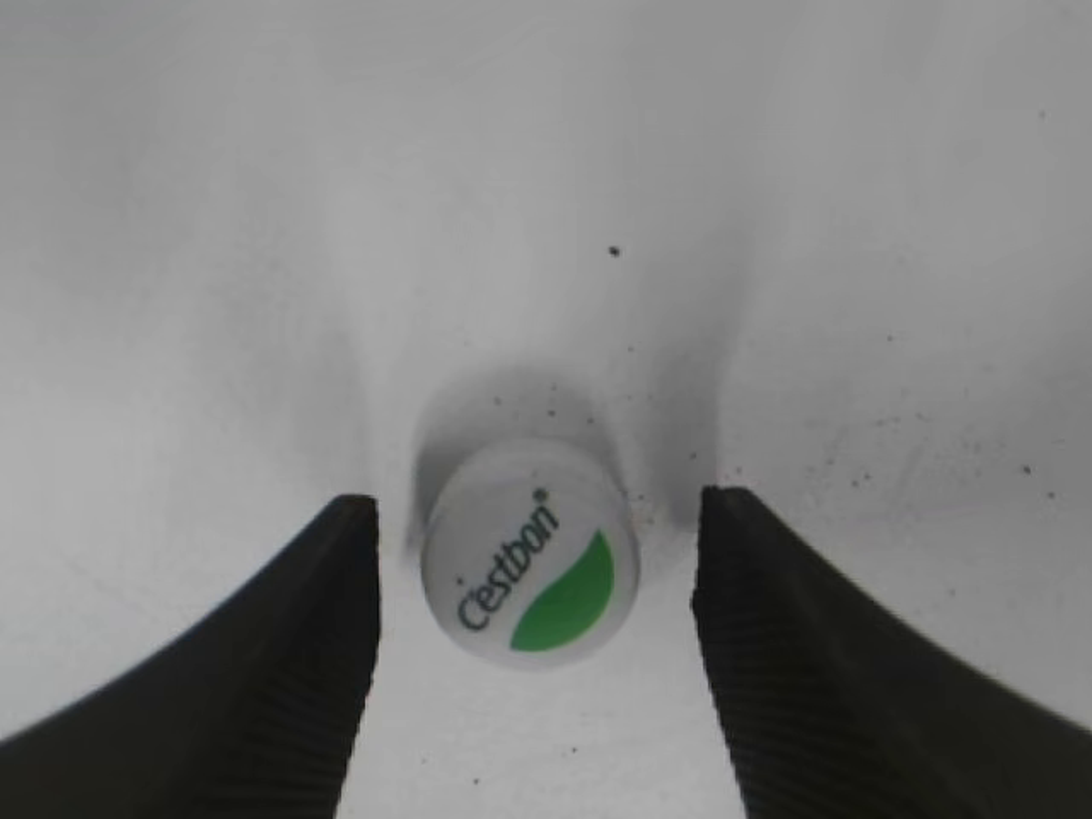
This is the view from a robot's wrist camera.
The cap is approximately 0.029m in width.
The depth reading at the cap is 0.112m.
